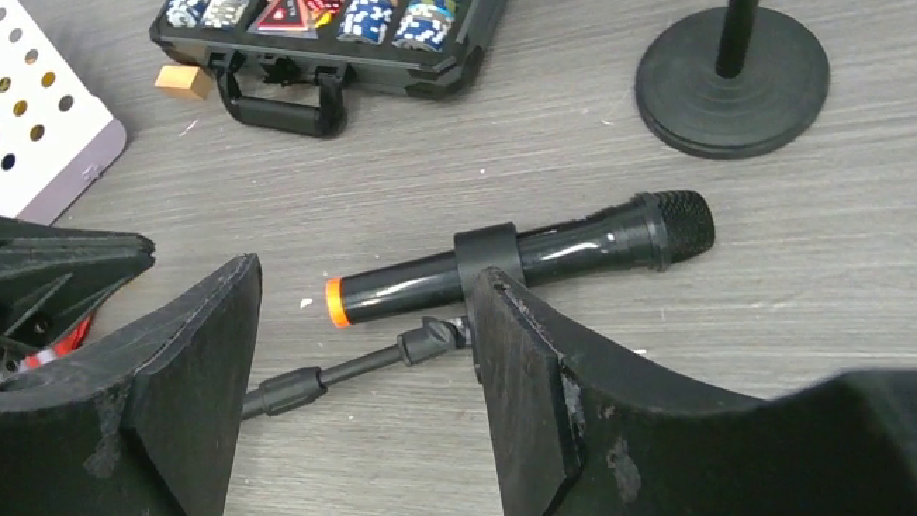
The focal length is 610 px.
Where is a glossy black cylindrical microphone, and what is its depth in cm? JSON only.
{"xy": [651, 232], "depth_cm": 35.5}
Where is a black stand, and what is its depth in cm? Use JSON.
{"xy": [730, 99], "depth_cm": 39.1}
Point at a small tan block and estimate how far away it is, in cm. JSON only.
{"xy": [184, 80], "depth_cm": 60.3}
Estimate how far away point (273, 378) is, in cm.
43.3
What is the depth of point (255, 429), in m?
0.454
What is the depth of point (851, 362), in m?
0.330
